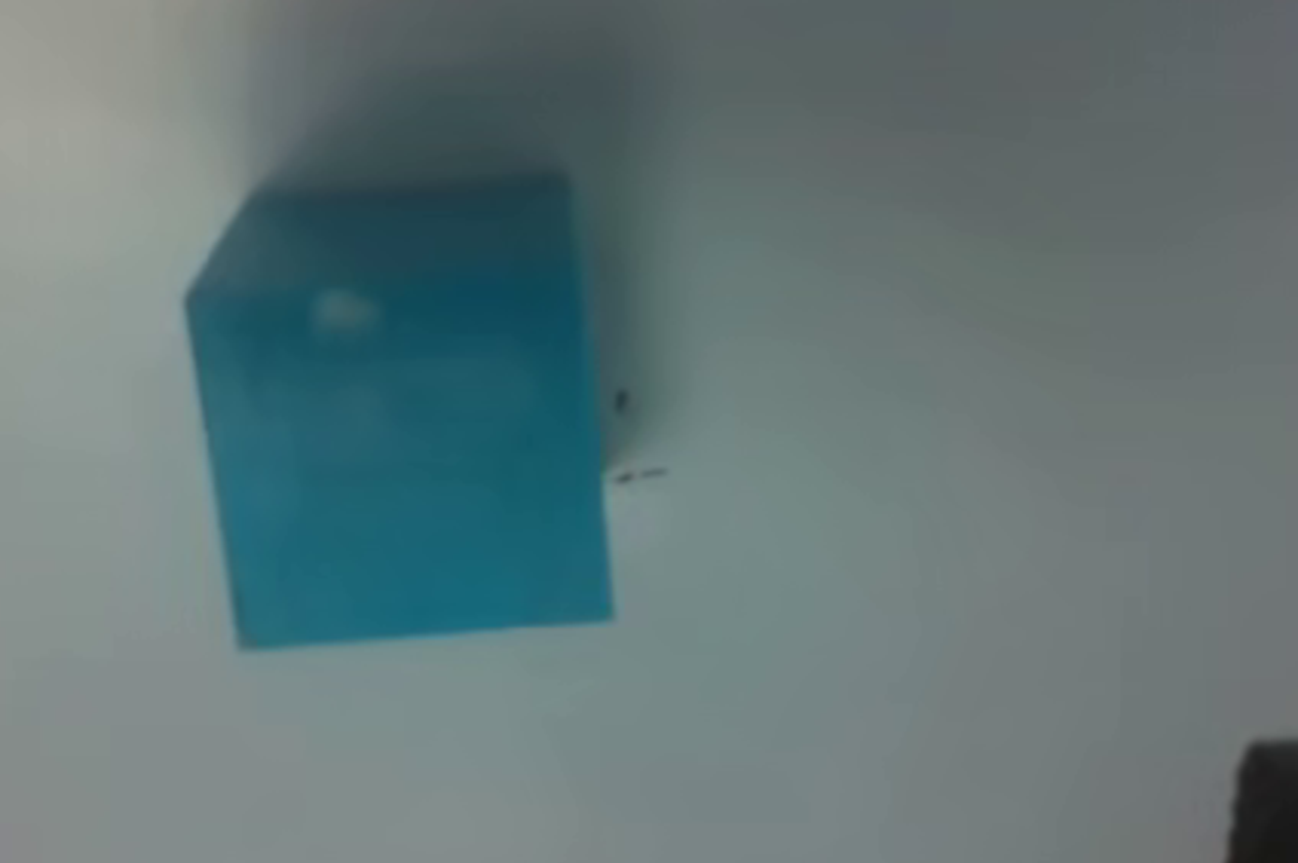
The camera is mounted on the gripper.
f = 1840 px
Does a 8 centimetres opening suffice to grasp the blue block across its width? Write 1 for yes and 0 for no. 1
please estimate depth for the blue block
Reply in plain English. 18.7 centimetres, roughly.
